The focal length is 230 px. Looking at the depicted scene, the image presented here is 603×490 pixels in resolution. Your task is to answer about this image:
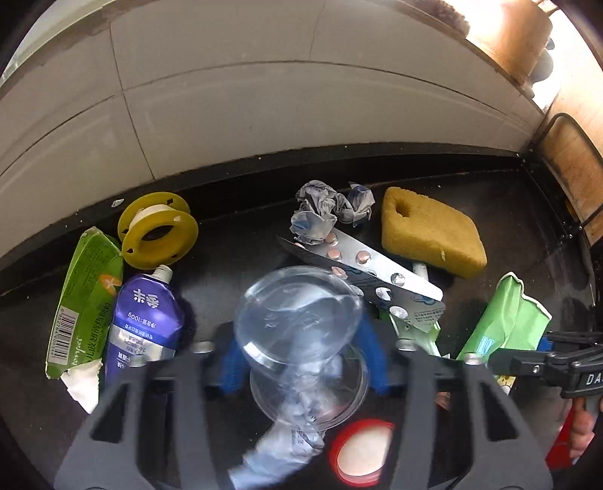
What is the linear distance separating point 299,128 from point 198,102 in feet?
0.245

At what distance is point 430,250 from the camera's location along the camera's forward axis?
6.10 inches

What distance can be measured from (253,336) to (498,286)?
207 mm

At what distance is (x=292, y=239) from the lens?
17.7 centimetres

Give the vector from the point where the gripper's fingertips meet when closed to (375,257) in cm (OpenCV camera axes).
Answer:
(5.2, -2.6, 2.8)

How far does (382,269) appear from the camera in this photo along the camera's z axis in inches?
5.93

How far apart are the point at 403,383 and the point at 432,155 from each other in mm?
237

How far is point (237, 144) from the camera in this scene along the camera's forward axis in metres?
0.146

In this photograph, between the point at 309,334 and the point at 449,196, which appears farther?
the point at 449,196

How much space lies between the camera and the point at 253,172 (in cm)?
15.5

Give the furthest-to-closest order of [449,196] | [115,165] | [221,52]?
1. [449,196]
2. [115,165]
3. [221,52]

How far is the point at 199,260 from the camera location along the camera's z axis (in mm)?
158

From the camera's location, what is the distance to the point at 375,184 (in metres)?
0.219

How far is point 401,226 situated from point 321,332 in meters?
0.103

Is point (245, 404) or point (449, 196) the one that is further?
point (449, 196)

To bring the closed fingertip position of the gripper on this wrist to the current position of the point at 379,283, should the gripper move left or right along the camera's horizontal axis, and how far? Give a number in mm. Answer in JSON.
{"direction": "right", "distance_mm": 43}

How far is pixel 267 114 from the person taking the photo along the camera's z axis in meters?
0.134

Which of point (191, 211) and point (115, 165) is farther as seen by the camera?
point (191, 211)

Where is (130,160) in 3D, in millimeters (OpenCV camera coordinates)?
(-114, -56, 115)

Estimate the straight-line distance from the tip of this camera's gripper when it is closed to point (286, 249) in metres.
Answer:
0.050

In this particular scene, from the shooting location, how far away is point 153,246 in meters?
0.133

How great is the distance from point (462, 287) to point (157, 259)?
25.4cm

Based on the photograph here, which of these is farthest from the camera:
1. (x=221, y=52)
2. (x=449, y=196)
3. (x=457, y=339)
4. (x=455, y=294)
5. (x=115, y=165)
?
(x=449, y=196)

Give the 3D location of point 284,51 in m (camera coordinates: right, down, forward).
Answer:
(-0.010, -0.110, 0.097)

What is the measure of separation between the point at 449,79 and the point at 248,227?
0.227 meters

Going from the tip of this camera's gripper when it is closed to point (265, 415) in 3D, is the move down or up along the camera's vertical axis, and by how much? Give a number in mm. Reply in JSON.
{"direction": "down", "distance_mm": 69}

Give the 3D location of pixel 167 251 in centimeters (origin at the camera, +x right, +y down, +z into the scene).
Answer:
(-9.3, 0.4, 14.1)
